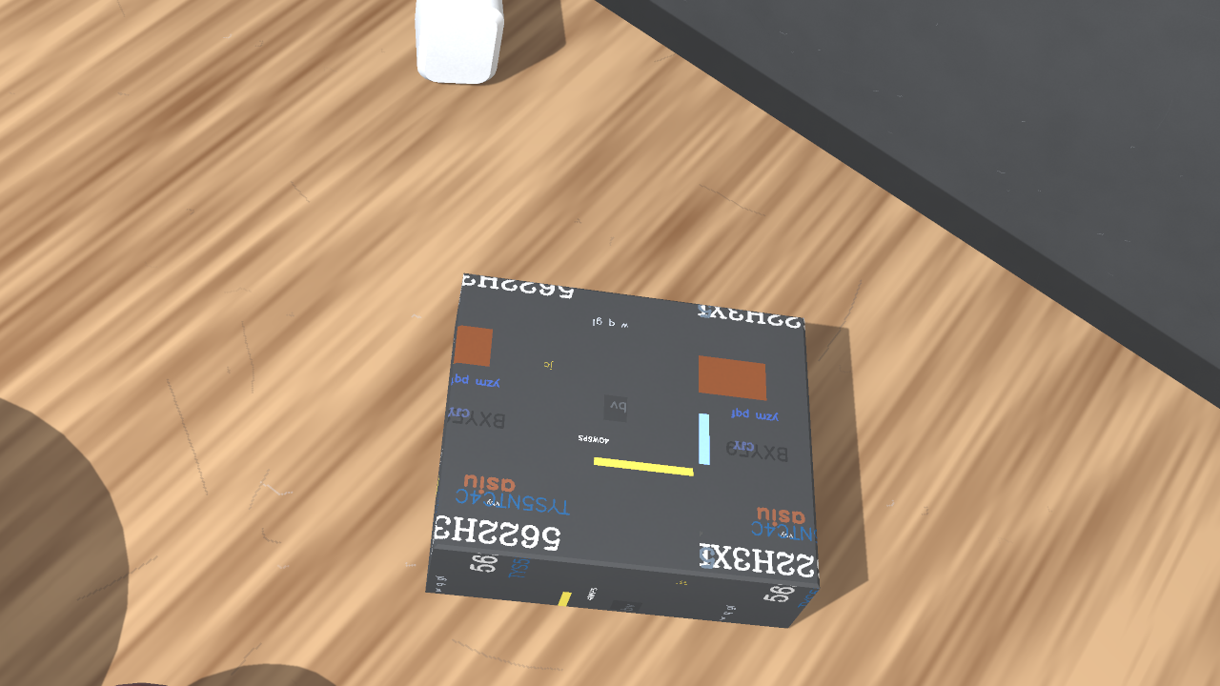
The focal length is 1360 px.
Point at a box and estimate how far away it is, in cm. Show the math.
Location: (625, 456)
Edge pixels: (443, 432), (812, 473)
Apparent size = sqrt((812 - 443)**2 + (473 - 432)**2) = 371 px
True size ~ 8.8 cm
Distance = focal length * true size / apparent size = 1360 * 8.8 / 371 = 32.3 cm
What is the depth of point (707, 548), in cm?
31.1
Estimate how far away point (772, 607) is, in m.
0.321
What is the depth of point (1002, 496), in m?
0.365
